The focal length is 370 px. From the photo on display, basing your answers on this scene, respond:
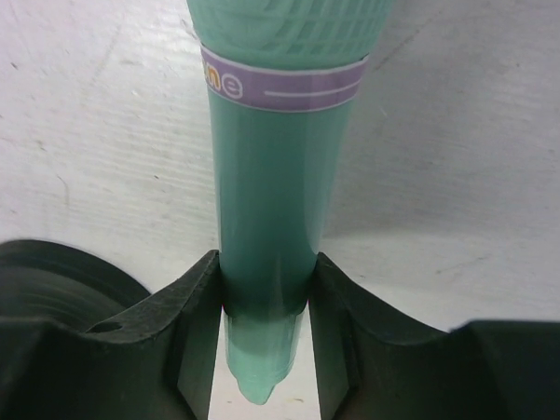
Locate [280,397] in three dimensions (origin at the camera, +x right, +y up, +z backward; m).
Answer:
(0.000, -0.152, -0.297)

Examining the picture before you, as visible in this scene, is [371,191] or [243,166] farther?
[371,191]

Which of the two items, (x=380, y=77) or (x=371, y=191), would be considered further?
(x=371, y=191)

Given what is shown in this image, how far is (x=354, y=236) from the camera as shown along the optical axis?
0.511 feet

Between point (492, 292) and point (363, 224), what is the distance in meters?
0.074

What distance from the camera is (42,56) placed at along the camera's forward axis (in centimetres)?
11.7

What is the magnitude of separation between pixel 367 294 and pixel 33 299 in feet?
0.679

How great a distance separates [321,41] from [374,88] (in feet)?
0.164

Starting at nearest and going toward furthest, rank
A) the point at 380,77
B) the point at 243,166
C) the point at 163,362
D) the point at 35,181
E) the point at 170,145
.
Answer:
the point at 163,362 < the point at 243,166 < the point at 380,77 < the point at 170,145 < the point at 35,181

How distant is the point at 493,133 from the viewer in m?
0.116

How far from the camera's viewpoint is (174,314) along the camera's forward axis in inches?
3.10

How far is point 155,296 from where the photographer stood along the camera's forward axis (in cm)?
9.2

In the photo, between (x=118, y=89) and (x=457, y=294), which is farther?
(x=457, y=294)

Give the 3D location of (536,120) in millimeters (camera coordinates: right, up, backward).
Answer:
(77, 27, -111)

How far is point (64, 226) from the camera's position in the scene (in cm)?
17.9

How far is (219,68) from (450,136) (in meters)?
0.081

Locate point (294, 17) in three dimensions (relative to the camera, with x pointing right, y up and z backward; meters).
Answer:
(0.003, 0.033, -0.062)

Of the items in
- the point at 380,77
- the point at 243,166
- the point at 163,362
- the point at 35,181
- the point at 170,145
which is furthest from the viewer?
the point at 35,181

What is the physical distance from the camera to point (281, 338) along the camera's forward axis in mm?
145

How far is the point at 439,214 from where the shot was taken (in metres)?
0.142

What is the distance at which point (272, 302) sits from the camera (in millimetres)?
124

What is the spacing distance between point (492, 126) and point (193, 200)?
0.112 m

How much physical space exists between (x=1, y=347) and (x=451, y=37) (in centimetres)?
11.3
